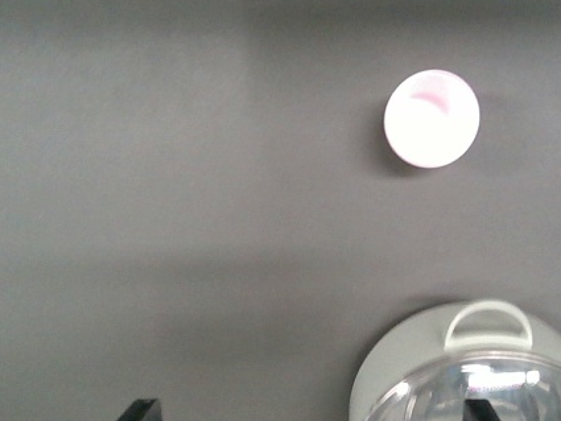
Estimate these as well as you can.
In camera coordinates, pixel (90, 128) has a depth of 555 mm.
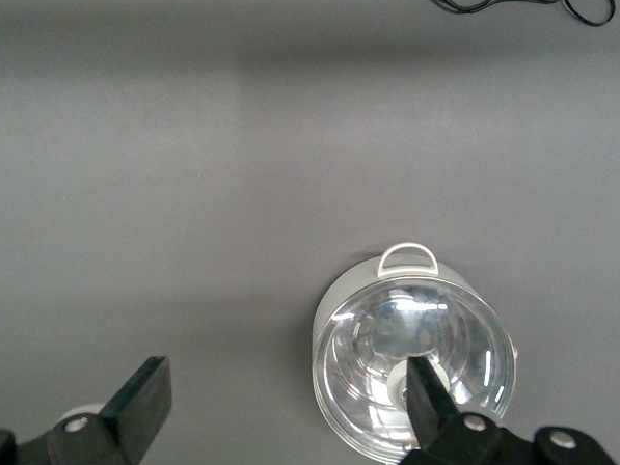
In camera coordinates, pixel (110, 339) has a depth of 633 mm.
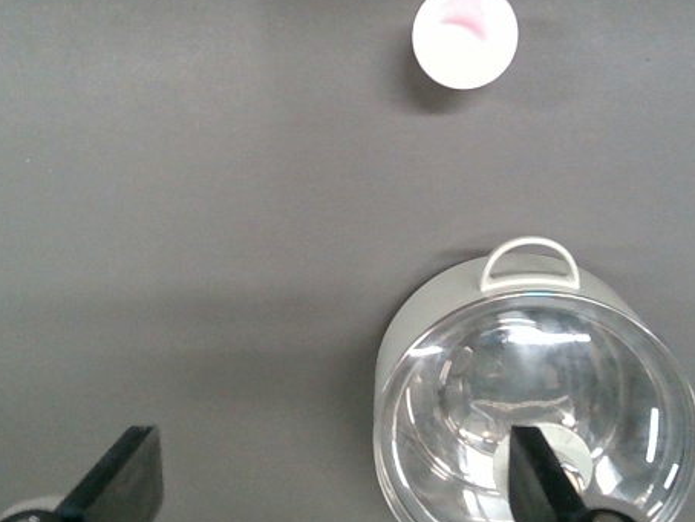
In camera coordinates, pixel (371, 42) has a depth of 517 mm.
